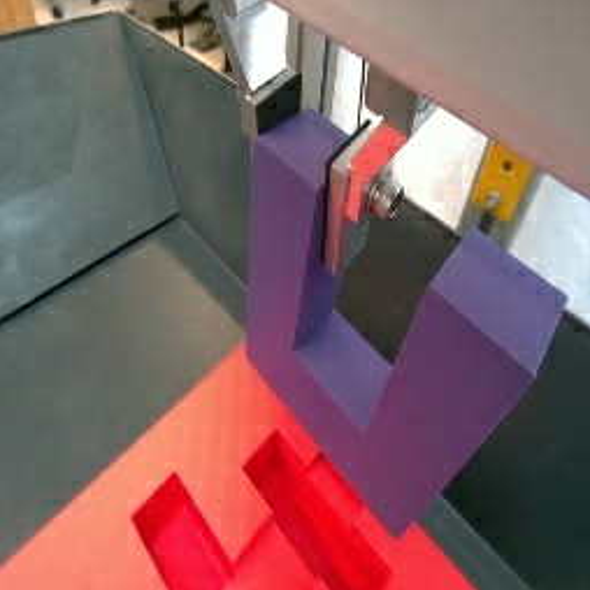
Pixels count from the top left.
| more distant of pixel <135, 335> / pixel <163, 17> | pixel <163, 17> |
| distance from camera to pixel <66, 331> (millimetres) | 367 |
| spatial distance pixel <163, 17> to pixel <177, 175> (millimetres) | 1992 |
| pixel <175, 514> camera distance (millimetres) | 272 |
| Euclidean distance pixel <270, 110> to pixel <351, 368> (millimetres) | 89 |
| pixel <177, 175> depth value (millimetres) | 464 |
